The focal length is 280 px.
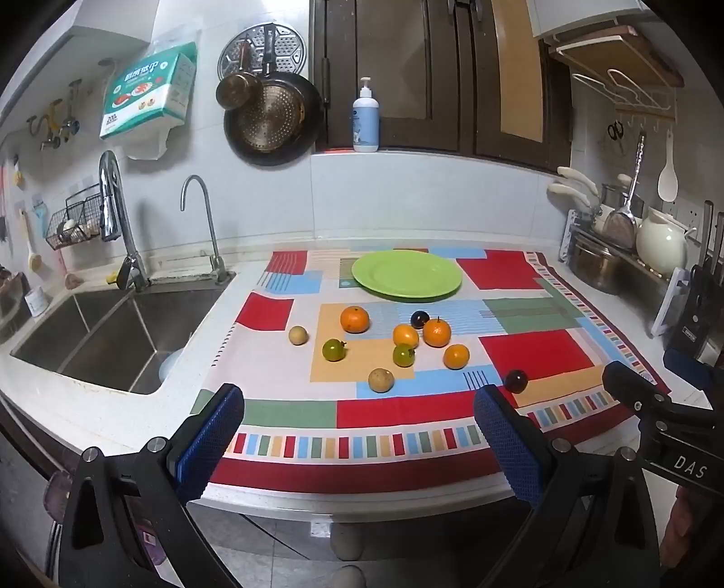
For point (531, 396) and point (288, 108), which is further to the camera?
point (288, 108)

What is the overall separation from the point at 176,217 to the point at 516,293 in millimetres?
834

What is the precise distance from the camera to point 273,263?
1.973ft

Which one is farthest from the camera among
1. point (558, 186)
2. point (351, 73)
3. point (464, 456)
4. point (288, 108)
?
point (558, 186)

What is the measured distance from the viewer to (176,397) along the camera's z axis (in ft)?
0.93

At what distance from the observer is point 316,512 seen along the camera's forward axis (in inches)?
7.31

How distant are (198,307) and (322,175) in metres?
0.42

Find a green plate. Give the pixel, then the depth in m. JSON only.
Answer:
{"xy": [406, 273], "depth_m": 0.560}

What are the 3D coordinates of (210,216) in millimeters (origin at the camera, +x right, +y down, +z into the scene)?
(-318, -195, 514)

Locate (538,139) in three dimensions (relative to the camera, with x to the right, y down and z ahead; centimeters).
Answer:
(52.2, -48.9, 57.2)

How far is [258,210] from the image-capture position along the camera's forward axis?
607 millimetres

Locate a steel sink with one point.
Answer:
[113, 334]

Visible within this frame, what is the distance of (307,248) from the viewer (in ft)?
2.12

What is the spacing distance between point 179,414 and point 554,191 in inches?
35.35

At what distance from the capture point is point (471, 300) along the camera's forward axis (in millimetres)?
476

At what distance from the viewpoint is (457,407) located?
28.1 cm

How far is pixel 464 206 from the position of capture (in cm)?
61.7

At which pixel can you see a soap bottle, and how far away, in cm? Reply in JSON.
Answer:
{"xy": [365, 118], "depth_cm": 50.8}

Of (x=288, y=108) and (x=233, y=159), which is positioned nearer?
(x=288, y=108)

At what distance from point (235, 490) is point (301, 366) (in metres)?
0.18

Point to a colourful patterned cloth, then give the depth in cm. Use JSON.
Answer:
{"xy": [534, 353], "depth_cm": 34.7}
